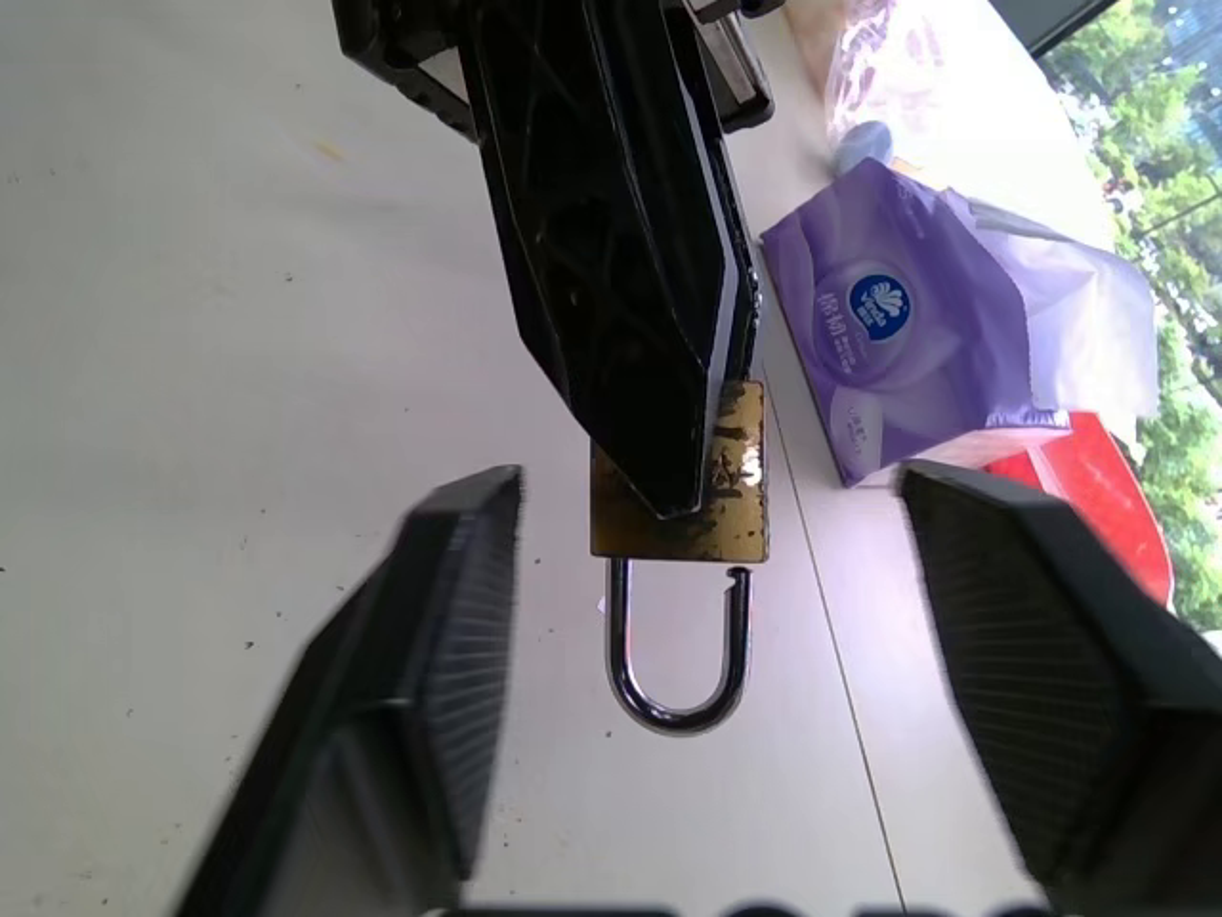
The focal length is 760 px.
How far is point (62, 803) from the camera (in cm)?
12.6
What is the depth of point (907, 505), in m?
0.10
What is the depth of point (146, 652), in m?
0.14
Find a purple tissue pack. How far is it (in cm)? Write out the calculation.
Pixel: (905, 316)
Endpoints: (800, 357), (1010, 281)
Size in the image = sqrt((1010 - 800)^2 + (357 - 281)^2) = 223 px
True size: about 9.0 cm
Depth = focal length * true size / size in the image = 760 * 9.0 / 223 = 30.7 cm
